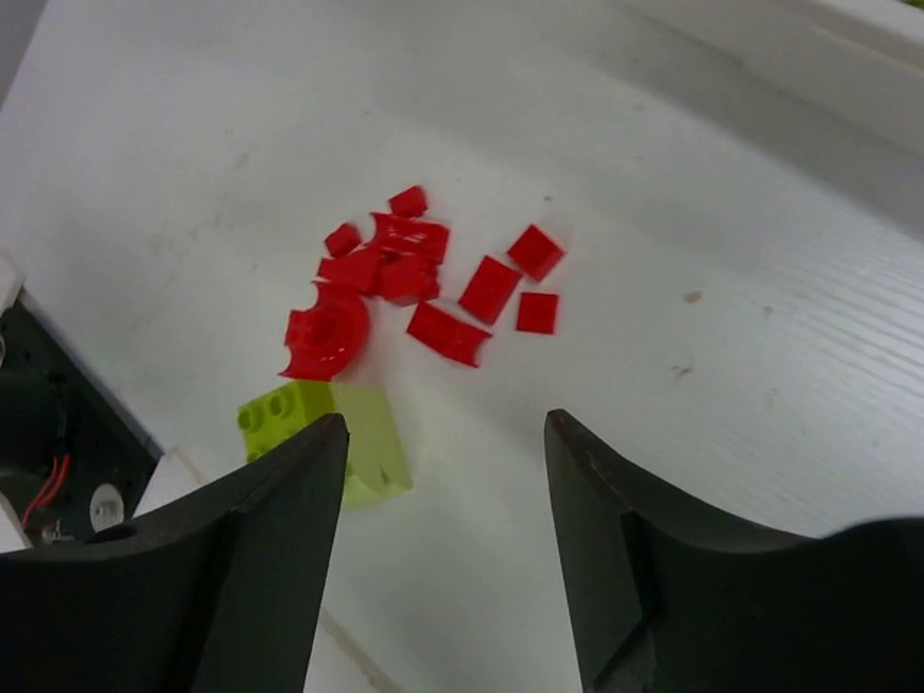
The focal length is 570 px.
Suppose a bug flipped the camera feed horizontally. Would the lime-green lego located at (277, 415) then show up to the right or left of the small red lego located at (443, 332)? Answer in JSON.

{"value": "right"}

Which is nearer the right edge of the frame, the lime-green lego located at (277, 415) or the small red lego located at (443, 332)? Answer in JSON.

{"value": "the small red lego"}

